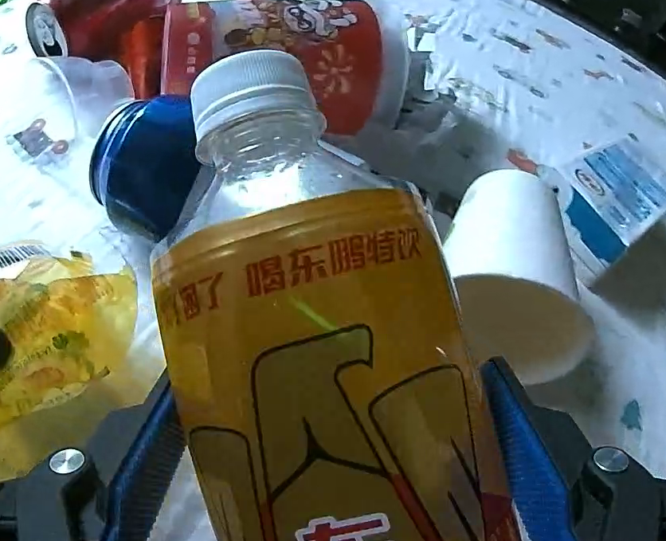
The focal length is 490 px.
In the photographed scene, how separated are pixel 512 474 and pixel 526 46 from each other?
0.478 metres

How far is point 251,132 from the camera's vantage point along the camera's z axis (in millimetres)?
104

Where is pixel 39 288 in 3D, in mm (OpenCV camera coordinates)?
(-97, 7, 142)

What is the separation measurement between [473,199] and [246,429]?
16.9 cm

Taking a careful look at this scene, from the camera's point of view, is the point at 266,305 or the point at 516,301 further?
the point at 516,301

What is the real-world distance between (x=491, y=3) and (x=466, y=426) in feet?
1.885

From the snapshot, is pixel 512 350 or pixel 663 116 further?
pixel 663 116

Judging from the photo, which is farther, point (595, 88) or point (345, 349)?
point (595, 88)

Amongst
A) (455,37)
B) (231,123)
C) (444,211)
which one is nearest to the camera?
(231,123)

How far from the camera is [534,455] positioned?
0.265 ft

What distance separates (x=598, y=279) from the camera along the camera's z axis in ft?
0.860

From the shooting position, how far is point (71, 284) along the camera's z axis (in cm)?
14.9

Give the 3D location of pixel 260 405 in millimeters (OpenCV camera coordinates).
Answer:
(-12, 23, 81)

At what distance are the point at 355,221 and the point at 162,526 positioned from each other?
0.451ft

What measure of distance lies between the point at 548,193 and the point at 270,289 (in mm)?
177

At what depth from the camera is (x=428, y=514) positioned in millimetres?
79

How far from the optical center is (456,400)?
8.8 cm

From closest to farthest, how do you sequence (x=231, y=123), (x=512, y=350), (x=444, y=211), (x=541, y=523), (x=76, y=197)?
1. (x=541, y=523)
2. (x=231, y=123)
3. (x=512, y=350)
4. (x=76, y=197)
5. (x=444, y=211)

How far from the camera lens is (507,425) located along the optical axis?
94mm

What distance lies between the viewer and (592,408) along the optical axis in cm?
21.1

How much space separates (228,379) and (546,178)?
233 millimetres

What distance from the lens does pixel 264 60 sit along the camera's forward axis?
0.109 metres

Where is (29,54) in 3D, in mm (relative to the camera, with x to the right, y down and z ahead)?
(-232, -160, 294)
